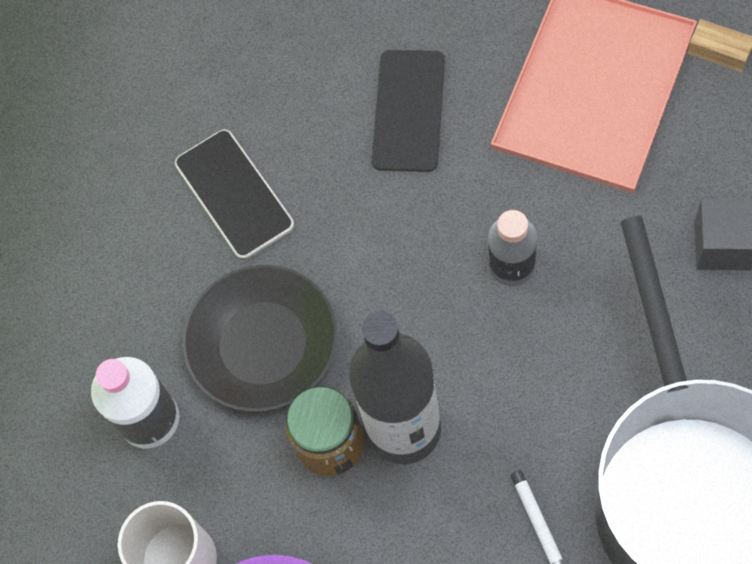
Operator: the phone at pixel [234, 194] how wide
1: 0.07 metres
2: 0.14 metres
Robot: 1
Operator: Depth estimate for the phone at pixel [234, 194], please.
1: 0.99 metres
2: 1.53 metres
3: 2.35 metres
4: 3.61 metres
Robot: 2
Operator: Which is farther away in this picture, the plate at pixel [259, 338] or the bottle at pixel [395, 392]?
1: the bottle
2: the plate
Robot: 2
